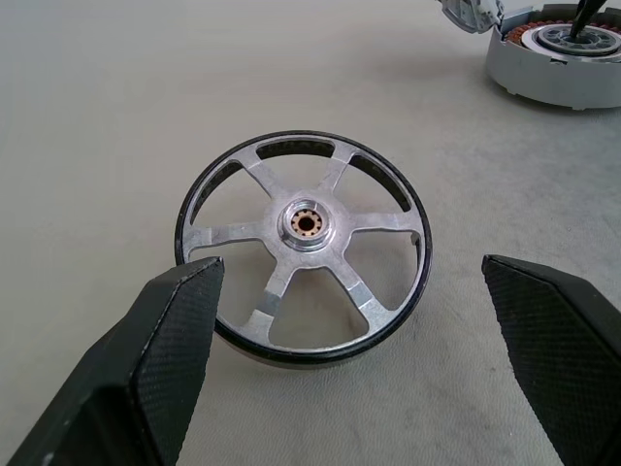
range to pixel (512, 324) (mm):
84
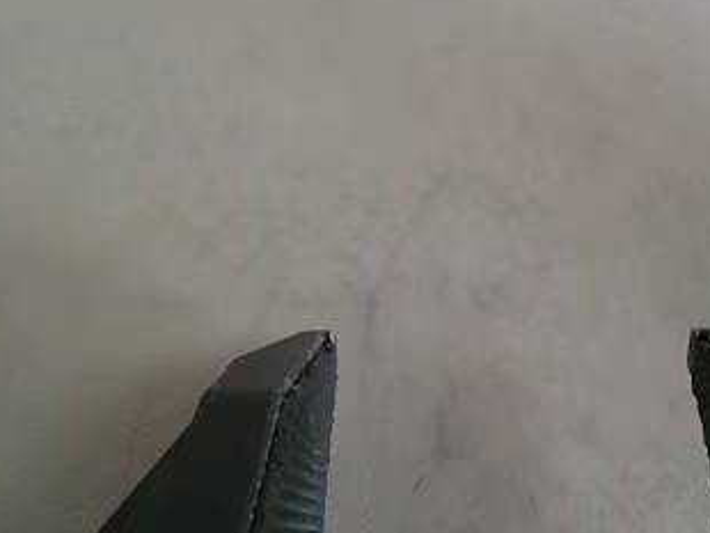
range to pixel (19, 101) (mm):
106
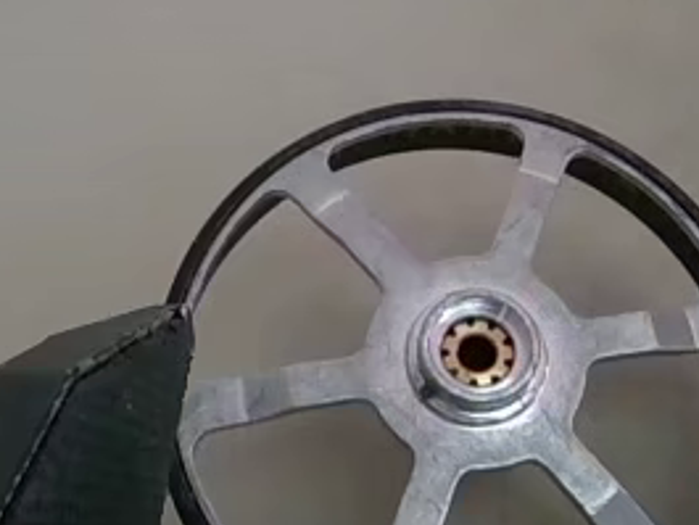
range to pixel (180, 323) (mm):
97
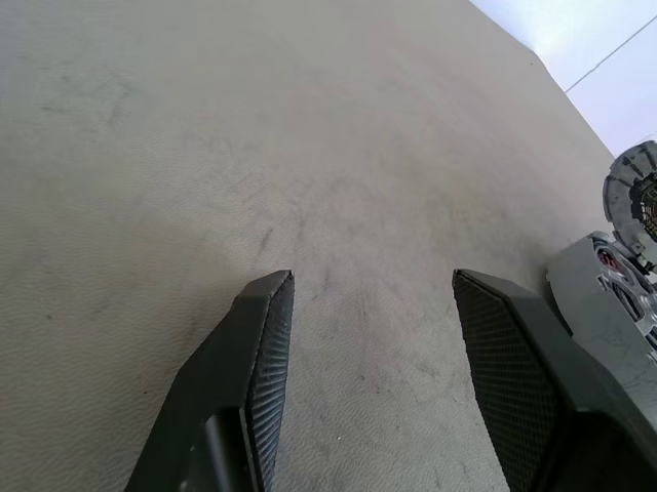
range to pixel (398, 276) (mm):
127
